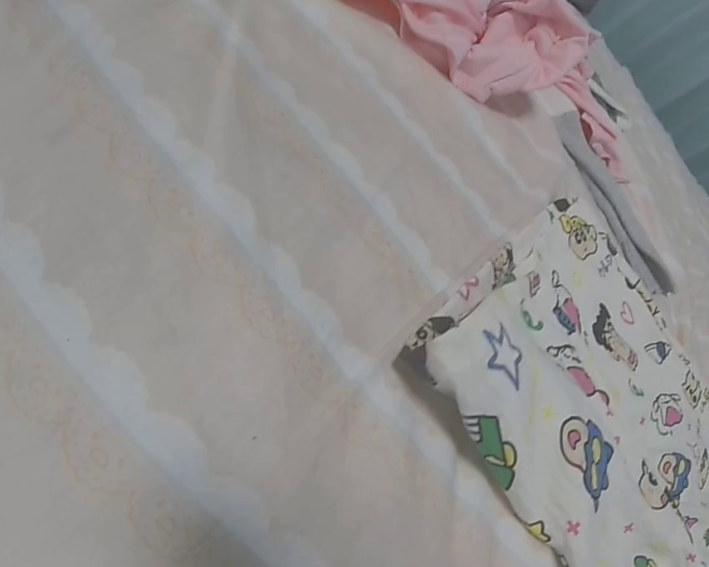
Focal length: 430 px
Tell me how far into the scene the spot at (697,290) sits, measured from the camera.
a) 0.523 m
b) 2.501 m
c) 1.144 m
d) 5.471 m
a)
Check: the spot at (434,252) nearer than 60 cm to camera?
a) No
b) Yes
b)
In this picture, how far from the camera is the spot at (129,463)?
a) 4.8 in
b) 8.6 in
a)
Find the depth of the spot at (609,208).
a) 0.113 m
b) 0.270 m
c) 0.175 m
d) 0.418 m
d)
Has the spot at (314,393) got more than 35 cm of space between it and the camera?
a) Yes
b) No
b)
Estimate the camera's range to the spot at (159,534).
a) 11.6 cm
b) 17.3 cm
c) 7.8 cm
a)
